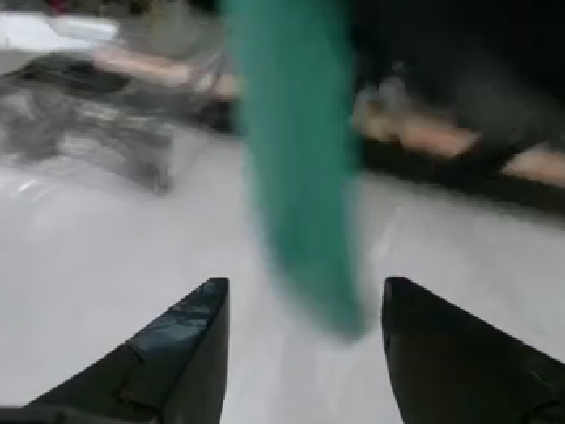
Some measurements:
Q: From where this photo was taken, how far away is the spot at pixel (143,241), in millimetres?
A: 409 millimetres
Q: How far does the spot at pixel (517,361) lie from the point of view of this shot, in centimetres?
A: 7.0 centimetres
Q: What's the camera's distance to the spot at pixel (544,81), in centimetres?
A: 8.7 centimetres
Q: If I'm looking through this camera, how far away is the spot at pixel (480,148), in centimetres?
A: 53.5 centimetres
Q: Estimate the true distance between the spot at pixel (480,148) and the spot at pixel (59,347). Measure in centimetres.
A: 42.7 centimetres
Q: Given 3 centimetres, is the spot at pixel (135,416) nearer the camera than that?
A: No
